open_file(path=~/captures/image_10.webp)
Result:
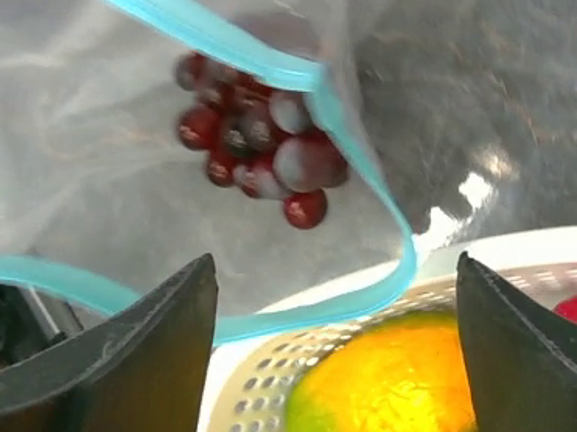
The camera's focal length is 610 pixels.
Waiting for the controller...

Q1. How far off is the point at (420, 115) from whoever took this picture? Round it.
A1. around 0.32 m

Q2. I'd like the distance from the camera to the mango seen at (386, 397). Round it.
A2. around 0.25 m

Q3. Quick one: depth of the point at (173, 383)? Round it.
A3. around 0.11 m

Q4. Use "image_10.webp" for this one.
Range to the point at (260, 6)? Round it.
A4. around 0.37 m

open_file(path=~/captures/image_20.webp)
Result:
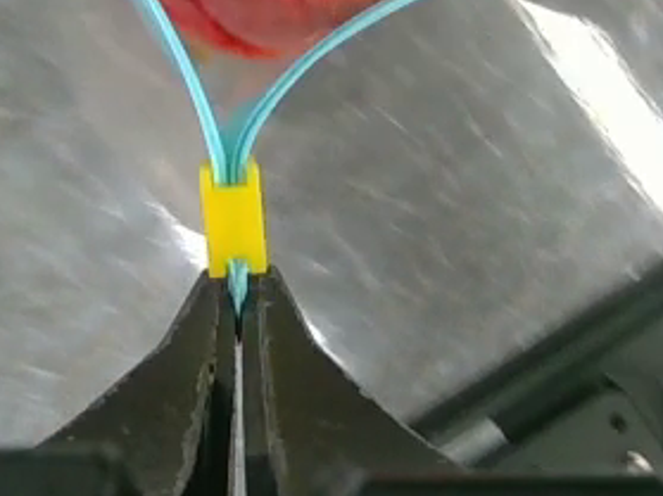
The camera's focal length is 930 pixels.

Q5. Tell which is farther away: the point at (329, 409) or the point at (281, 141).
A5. the point at (281, 141)

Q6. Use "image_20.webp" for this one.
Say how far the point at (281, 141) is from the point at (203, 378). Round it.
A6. around 0.29 m

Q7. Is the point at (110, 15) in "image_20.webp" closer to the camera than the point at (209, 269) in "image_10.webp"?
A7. nope

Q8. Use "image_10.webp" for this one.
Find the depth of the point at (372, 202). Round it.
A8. around 0.33 m

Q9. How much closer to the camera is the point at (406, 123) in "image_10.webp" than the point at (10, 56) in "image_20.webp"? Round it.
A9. 0.05 m

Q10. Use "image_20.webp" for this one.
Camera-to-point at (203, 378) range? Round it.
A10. around 0.10 m

